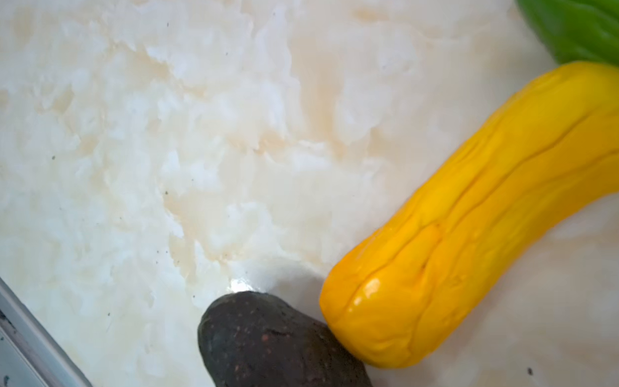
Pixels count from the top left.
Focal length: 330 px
Depth to the spot at (x=539, y=63), please. Answer in inches. Reply in plain English.
Its depth is about 5.2 inches.

Please compute the straight-line distance between the spot at (x=70, y=151) and the spot at (x=520, y=259). Answer in inches. Reply in plain English.
It comes to 10.0 inches.

I'd like the distance from the camera to the spot at (x=70, y=151). Answer in inches. Reply in plain English.
8.7 inches or so.

Less than 8 inches from the camera: is that where the spot at (x=458, y=109) is? Yes or no?
yes

Which one is farther, camera-wise: the spot at (x=612, y=28) or the spot at (x=520, y=259)? Reply in plain English.
I think the spot at (x=520, y=259).

Would the spot at (x=498, y=85) be farther from the viewpoint than the spot at (x=349, y=337)? Yes or no?
yes

